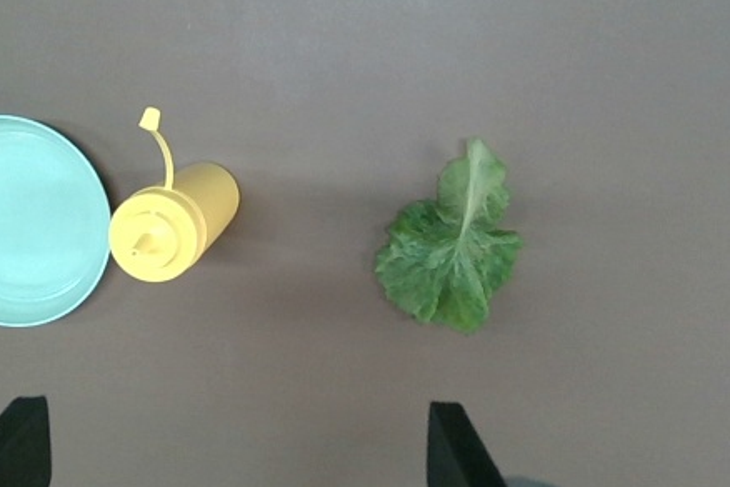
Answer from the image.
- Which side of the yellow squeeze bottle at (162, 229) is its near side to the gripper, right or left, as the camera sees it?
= right
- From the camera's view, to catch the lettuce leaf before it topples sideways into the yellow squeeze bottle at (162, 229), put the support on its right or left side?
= left
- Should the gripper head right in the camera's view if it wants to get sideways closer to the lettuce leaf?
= yes
